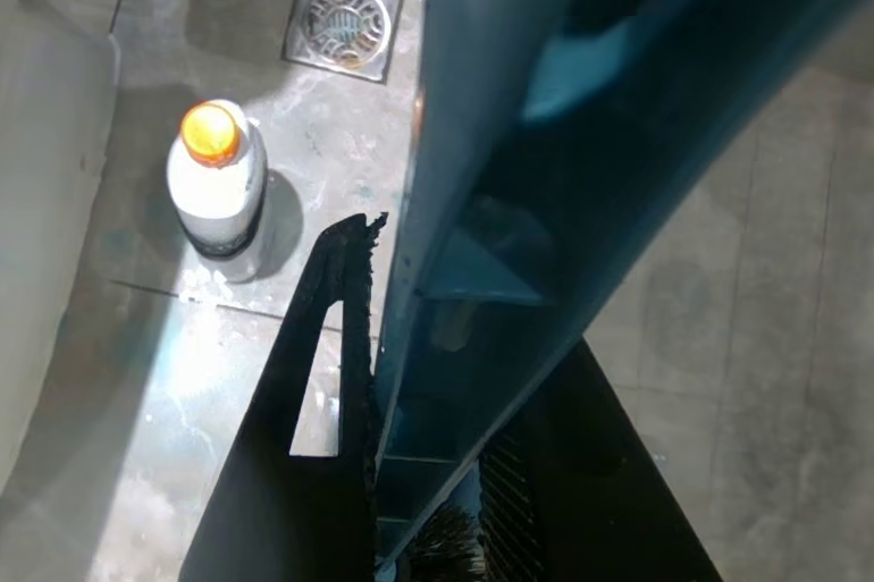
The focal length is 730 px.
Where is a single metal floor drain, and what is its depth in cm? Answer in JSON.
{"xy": [343, 22], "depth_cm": 72.8}
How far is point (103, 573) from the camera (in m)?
0.634
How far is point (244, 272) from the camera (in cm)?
67.9
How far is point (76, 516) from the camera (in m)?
0.642
